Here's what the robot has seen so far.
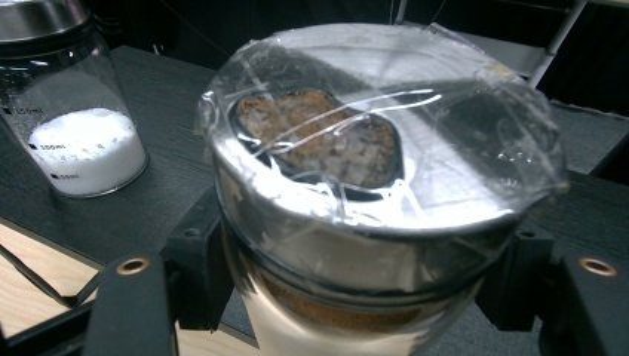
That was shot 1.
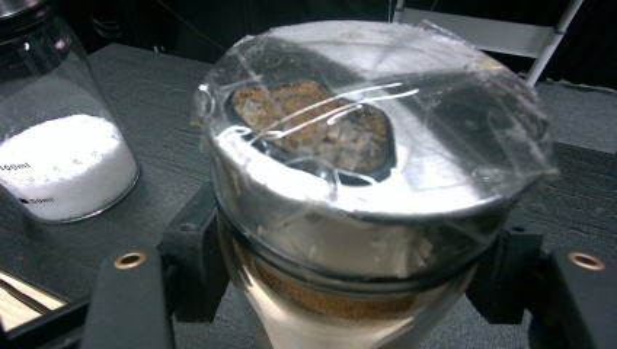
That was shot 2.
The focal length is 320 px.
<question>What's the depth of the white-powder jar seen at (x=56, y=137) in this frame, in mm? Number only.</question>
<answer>142</answer>
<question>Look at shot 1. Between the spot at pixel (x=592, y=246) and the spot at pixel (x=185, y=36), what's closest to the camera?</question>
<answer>spot at pixel (x=592, y=246)</answer>
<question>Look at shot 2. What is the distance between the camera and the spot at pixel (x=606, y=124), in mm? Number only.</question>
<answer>1533</answer>
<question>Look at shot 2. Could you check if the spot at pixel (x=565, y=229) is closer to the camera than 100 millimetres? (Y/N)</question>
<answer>N</answer>
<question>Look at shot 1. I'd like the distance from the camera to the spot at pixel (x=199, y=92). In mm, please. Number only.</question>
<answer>294</answer>
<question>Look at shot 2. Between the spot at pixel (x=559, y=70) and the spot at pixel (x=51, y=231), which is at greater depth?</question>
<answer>spot at pixel (x=559, y=70)</answer>
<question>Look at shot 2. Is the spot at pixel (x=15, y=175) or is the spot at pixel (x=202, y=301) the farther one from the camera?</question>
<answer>spot at pixel (x=15, y=175)</answer>
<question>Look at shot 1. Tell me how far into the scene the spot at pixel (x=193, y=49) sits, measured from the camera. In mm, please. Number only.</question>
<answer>1544</answer>
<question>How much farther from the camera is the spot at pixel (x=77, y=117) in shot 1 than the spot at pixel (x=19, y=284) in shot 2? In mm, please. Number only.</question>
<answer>30</answer>
